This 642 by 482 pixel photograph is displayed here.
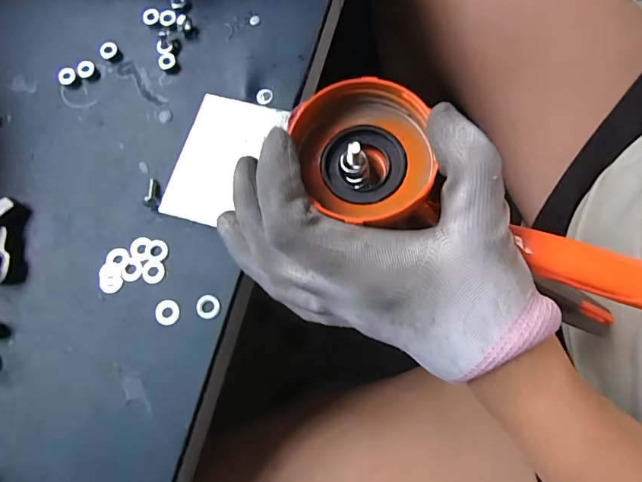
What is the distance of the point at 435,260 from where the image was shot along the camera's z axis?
0.173 metres

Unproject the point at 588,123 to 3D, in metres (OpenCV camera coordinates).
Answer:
(0.216, -0.094, 0.346)

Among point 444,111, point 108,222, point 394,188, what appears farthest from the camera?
point 108,222

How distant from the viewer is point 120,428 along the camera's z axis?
0.718 feet

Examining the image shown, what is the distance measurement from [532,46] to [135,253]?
337mm

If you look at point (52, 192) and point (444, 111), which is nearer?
point (444, 111)

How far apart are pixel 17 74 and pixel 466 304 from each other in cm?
29.5

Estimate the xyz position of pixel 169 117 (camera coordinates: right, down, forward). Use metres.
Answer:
(-0.089, -0.073, 0.261)

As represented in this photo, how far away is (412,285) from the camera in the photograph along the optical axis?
170 mm

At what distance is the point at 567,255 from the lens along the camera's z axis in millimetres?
190

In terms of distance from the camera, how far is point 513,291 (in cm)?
17.2

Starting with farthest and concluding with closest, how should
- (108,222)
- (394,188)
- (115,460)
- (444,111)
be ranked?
(108,222) > (115,460) > (394,188) > (444,111)

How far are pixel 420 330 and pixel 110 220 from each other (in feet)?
0.582

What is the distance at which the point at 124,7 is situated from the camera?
28.3 centimetres

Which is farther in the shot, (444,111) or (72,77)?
(72,77)

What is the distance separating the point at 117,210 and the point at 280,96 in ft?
0.370

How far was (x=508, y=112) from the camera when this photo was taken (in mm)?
381

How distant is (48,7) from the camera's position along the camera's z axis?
288mm

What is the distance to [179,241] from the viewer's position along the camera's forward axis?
0.242m

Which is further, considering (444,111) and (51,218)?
(51,218)

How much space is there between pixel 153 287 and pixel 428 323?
0.145 m

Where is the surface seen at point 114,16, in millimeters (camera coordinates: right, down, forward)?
(-129, -141, 280)

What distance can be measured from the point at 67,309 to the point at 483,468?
10.09 inches
